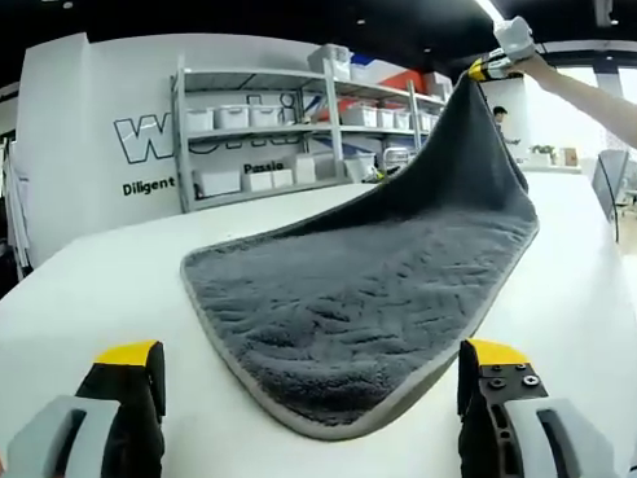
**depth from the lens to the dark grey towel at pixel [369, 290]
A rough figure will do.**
Its depth is about 23 centimetres.

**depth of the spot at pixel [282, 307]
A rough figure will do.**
Its depth is about 21 centimetres.

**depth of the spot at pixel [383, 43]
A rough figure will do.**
Its depth is about 337 centimetres.

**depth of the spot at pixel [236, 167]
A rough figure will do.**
Its depth is about 274 centimetres.

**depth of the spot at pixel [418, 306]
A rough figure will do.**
Its depth is about 20 centimetres.

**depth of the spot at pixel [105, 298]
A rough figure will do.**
Its depth is about 25 centimetres.

